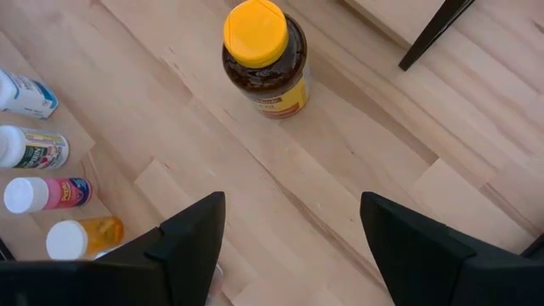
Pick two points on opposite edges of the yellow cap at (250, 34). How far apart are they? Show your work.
Actual size: about 4.7 cm
Edges: (223, 34), (287, 34)
Size in the image = 287 - 223 = 64 px
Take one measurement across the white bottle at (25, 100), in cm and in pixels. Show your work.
Actual size: about 4.8 cm
Edges: (23, 115), (30, 79)
Size in the image = sqrt((30 - 23)^2 + (115 - 79)^2) = 37 px
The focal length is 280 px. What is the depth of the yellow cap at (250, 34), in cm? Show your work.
Depth = focal length * actual size / size in the image = 280 * 4.7 / 64 = 20.6 cm
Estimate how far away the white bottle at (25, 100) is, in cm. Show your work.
Depth = focal length * actual size / size in the image = 280 * 4.8 / 37 = 36.3 cm
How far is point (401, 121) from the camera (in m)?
0.304
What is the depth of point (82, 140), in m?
0.371
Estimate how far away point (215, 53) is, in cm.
34.7
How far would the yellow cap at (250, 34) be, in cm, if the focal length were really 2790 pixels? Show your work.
Depth = focal length * actual size / size in the image = 2790 * 4.7 / 64 = 204.9 cm
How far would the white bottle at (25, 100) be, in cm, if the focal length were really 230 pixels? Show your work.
Depth = focal length * actual size / size in the image = 230 * 4.8 / 37 = 29.8 cm
